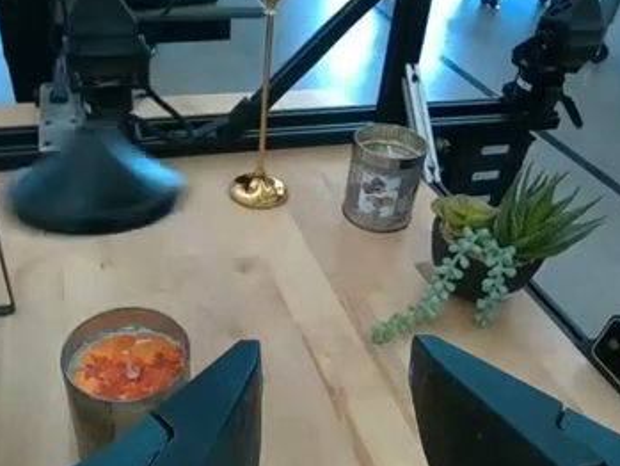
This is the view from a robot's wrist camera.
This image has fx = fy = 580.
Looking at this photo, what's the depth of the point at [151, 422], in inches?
2.7 inches

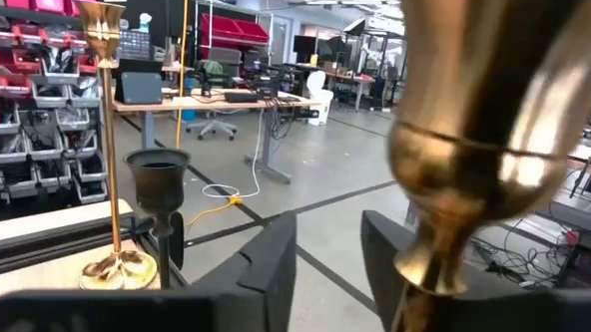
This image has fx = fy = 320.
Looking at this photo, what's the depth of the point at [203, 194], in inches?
106.9 inches

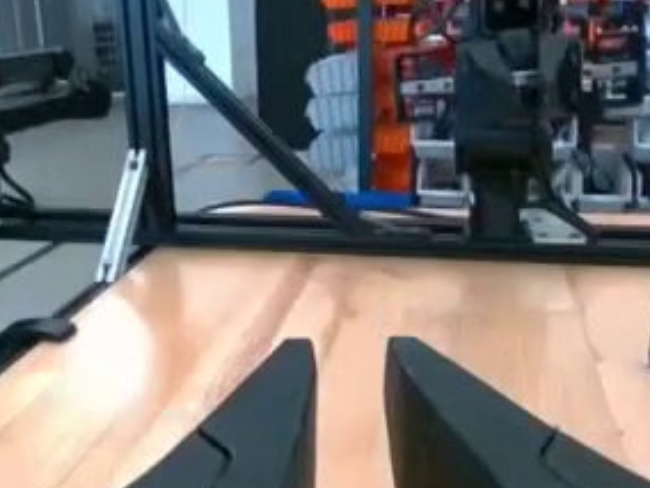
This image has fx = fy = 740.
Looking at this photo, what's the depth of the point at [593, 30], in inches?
88.1 inches

